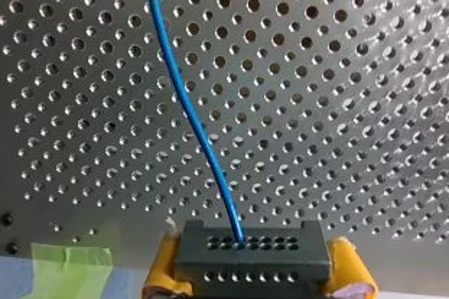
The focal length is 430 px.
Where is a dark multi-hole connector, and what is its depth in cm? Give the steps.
Location: (251, 250)
Edges: (175, 257), (328, 259)
Size in pixels = √((328 - 175)² + (259 - 257)²) = 153 px
True size ≈ 4.2 cm
Depth = focal length · true size / size in pixels = 430 · 4.2 / 153 = 11.8 cm
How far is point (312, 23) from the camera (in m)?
0.303
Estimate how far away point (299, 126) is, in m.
0.339
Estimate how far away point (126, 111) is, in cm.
33.3
